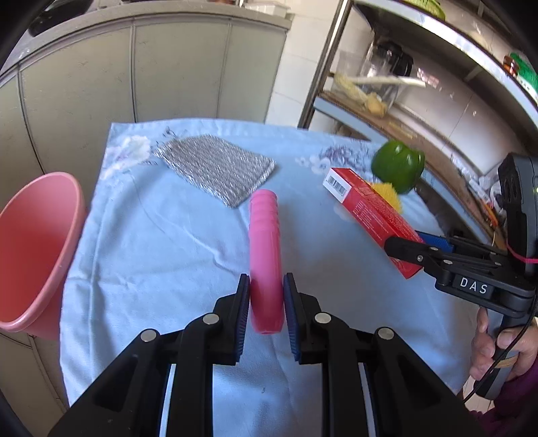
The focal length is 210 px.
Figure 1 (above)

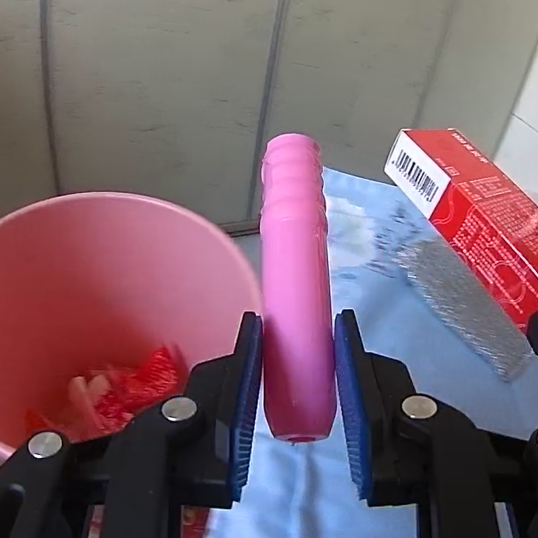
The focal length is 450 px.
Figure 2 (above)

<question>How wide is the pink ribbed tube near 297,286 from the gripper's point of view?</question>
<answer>2.1 centimetres</answer>
